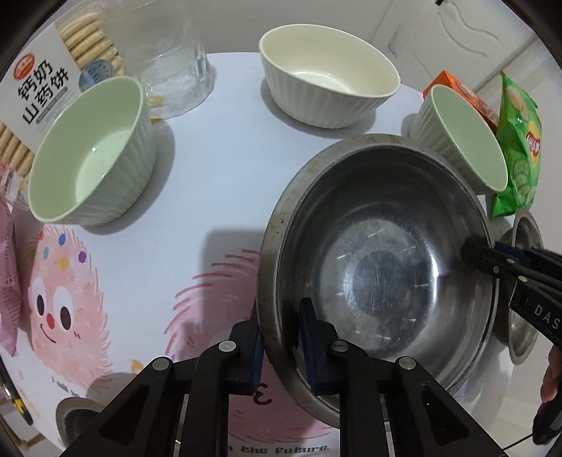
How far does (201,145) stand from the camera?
158 mm

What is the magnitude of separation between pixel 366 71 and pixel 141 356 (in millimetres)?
302

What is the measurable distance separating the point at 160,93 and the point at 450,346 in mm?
314

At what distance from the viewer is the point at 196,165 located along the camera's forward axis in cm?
15.4

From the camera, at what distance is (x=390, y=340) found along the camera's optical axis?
0.445 feet

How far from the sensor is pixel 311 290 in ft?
0.438

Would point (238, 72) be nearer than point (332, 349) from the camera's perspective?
No

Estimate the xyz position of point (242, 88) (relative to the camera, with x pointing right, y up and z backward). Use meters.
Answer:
(-0.036, 0.134, -0.177)

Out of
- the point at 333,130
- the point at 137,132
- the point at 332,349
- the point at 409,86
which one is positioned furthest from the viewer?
the point at 409,86

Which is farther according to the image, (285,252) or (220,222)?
(220,222)

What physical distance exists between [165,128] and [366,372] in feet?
0.700

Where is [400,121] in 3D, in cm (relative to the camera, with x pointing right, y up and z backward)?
(12.5, 11.7, -19.1)

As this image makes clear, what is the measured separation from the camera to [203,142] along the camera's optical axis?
0.159 m

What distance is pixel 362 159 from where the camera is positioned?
11.9 cm

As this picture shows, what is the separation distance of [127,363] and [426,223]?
0.259 metres

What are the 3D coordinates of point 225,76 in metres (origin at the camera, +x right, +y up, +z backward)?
(-0.056, 0.155, -0.180)

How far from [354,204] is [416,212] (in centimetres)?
5.6

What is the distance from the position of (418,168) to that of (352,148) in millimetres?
57

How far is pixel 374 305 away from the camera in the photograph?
0.141 metres

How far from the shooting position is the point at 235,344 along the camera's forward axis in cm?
7.4

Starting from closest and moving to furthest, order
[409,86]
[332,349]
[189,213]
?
1. [332,349]
2. [189,213]
3. [409,86]

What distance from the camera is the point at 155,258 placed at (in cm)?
13.5
